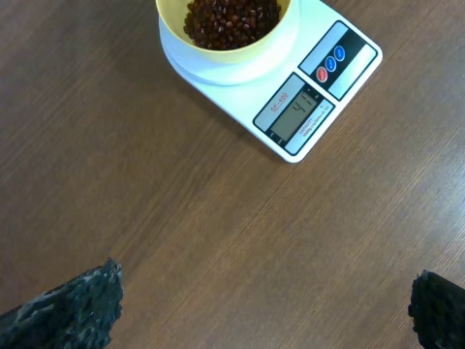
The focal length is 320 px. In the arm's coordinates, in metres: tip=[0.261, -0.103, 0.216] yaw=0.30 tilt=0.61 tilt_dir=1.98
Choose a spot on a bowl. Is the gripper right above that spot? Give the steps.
Bowl: pixel (242, 56)
Spot straight below the gripper: (287, 242)
Error right in the image ≈ -0.039 m
Error up in the image ≈ 0.166 m
Image right, in the arm's axes = (cos(yaw), sin(yaw)) = (cos(0.30), sin(0.30)) = (0.955, 0.296)
Image up, in the arm's axes = (-sin(yaw), cos(yaw)) = (-0.296, 0.955)
Move = error right · image right + error up · image up = -0.039 · (0.955, 0.296) + 0.166 · (-0.296, 0.955) = (-0.086, 0.147) m
New position = tip + move = (0.261, -0.103) + (-0.086, 0.147) = (0.175, 0.044) m
Length of the move = √((-0.086)² + 0.147²) = 0.170 m
Lined up (within 0.02 m)? 0.170 ≥ 0.02, so no
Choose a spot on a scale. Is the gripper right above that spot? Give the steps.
Scale: pixel (285, 92)
Spot straight below the gripper: (287, 242)
Error right in the image ≈ -0.002 m
Error up in the image ≈ 0.149 m
Image right, in the arm's axes = (cos(yaw), sin(yaw)) = (cos(0.30), sin(0.30)) = (0.955, 0.296)
Image up, in the arm's axes = (-sin(yaw), cos(yaw)) = (-0.296, 0.955)
Move = error right · image right + error up · image up = -0.002 · (0.955, 0.296) + 0.149 · (-0.296, 0.955) = (-0.046, 0.142) m
New position = tip + move = (0.261, -0.103) + (-0.046, 0.142) = (0.215, 0.039) m
Length of the move = √((-0.046)² + 0.142²) = 0.149 m
Lined up (within 0.02 m)? 0.149 ≥ 0.02, so no
